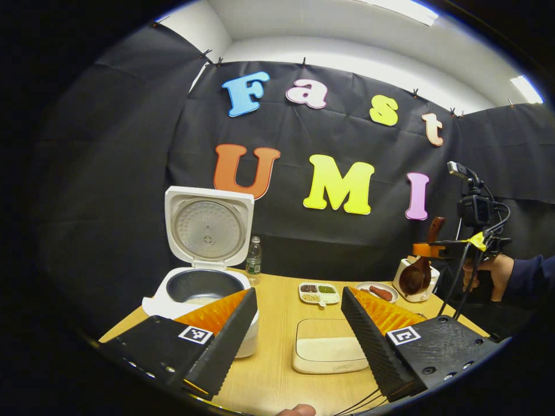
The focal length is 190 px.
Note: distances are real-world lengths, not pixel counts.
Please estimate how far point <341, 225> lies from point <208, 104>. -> roughly 38.4in
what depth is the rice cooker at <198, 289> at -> roughly 17.4in
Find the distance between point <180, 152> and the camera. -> roughly 31.0in
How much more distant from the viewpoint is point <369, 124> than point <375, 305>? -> roughly 26.2in
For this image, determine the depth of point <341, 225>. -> roughly 32.6in
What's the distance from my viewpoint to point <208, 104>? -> roughly 30.6in
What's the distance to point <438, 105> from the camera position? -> roughly 26.6in
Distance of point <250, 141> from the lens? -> roughly 31.9in
